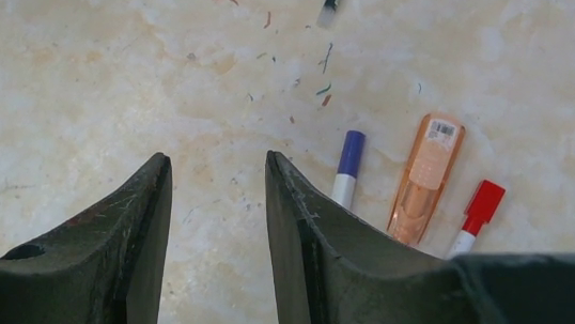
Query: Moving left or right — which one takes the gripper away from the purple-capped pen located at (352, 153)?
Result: Left.
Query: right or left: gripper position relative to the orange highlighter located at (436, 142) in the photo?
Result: Left.
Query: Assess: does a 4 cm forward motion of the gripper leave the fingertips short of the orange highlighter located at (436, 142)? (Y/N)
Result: Y.
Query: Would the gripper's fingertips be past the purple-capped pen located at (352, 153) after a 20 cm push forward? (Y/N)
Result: Y.
